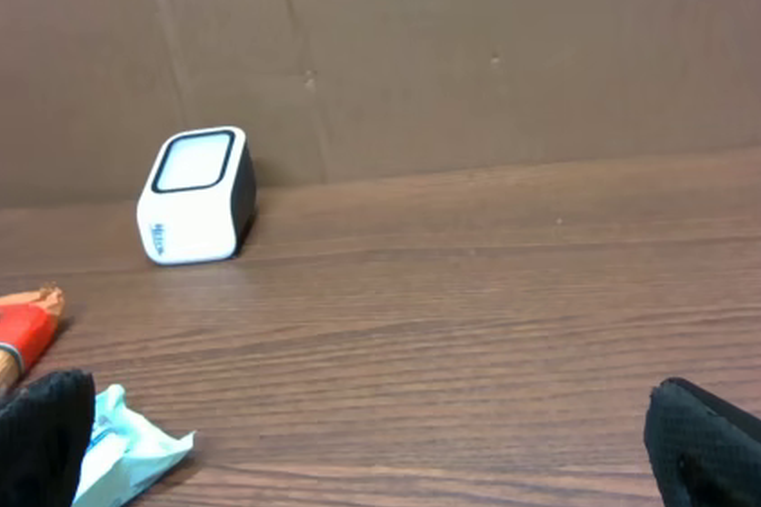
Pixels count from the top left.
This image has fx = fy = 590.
To aim the arm at the teal packet at (132, 451), jog it 0.124 m left and 0.177 m down.
Looking down the gripper's axis, the fingertips are behind the teal packet at (132, 451) by 0.145 m.
